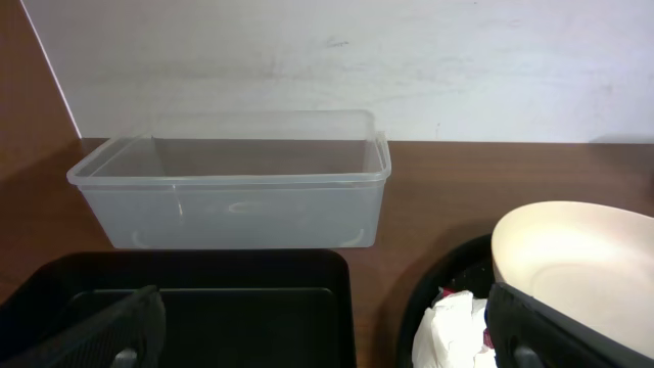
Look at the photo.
Of the two, the point at (521, 326) and the point at (469, 268), the farther is the point at (469, 268).
The distance between the lens and the point at (263, 61) is 55.4 centimeters.
In camera coordinates, the point at (390, 339) has a depth of 27.0 centimeters.
The estimated distance from the point at (226, 227) to the point at (263, 61) is 33.0 centimeters.
Of the pair the point at (150, 36) and the point at (226, 227), the one farther out is the point at (150, 36).
